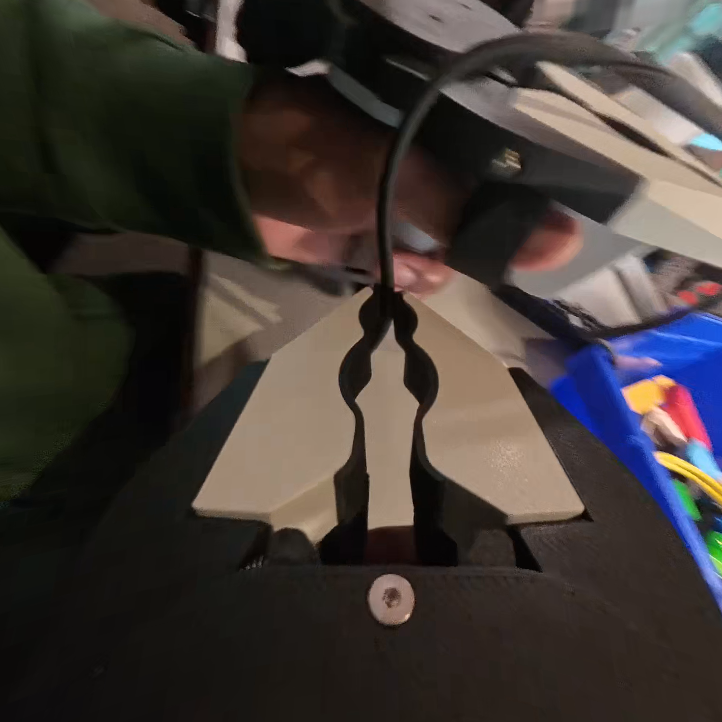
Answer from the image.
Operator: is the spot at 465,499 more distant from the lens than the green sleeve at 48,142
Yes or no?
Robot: no
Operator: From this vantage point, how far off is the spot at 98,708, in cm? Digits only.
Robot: 4.7
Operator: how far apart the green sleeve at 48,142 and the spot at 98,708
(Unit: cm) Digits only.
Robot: 18.1
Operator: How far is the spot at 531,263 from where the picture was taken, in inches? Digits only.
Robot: 4.6
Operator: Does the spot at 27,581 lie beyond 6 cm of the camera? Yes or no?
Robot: yes
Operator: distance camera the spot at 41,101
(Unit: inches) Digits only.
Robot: 5.7
